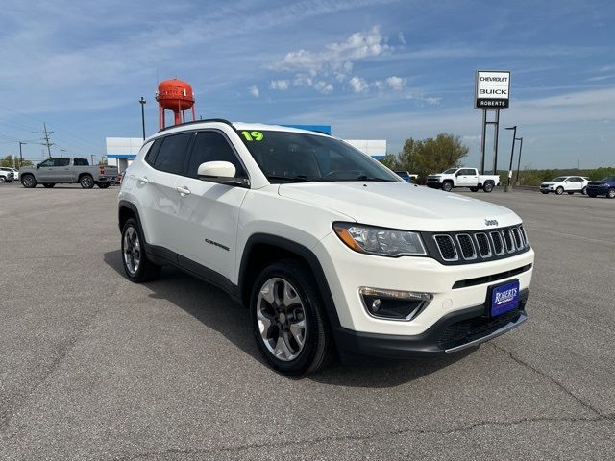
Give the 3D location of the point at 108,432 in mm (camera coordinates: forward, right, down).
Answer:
(2504, -1078, 1094)

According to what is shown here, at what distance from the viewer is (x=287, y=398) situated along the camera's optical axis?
2.90 m

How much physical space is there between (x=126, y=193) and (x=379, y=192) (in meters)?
3.54

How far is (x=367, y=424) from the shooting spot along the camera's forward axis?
2631 millimetres

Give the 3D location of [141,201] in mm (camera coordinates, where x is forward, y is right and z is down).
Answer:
(5223, -1870, -331)

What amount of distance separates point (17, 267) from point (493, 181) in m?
39.3

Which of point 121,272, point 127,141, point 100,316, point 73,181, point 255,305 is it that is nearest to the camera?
point 255,305

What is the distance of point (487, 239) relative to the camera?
292 centimetres

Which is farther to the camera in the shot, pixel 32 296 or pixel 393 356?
pixel 32 296

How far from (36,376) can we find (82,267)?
3.63 m

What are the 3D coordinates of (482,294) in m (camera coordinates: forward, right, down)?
(2.83, 1.07, 0.39)

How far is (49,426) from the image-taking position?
2543mm

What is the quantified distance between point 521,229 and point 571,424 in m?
1.34

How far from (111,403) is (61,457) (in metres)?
0.52

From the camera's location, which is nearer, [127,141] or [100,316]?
[100,316]

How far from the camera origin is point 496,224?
3.04 metres

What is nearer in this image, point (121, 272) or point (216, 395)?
point (216, 395)

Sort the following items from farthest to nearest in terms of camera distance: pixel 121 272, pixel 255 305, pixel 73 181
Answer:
pixel 73 181 > pixel 121 272 > pixel 255 305

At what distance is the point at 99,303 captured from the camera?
4.78m

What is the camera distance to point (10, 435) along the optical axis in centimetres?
246

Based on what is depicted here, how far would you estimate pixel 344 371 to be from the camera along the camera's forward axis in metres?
3.28

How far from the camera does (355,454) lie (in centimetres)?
236

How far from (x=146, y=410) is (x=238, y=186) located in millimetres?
1721
